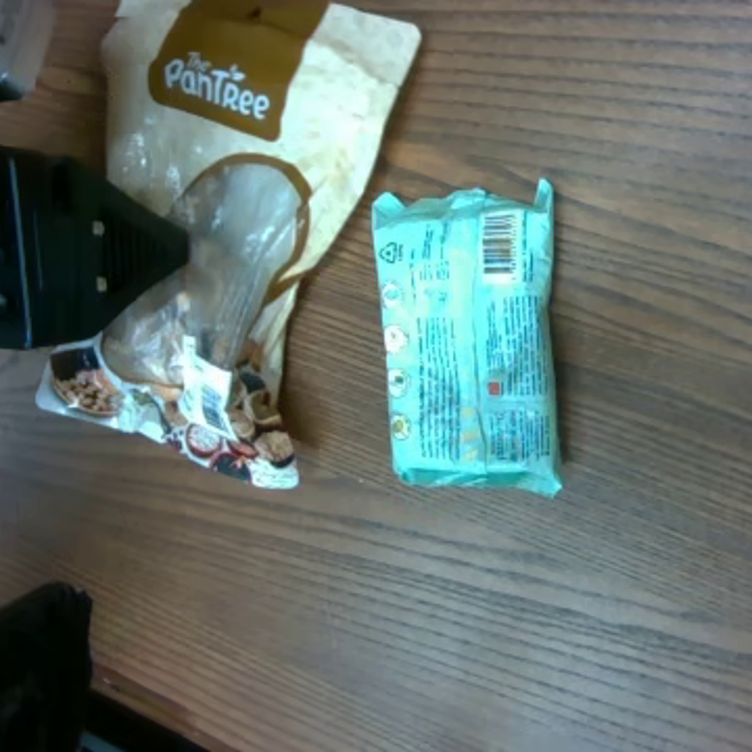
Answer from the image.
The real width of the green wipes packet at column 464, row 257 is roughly 70 millimeters.
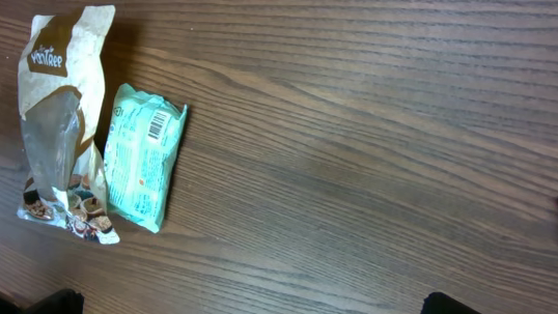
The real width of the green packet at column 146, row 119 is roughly 68 millimeters.
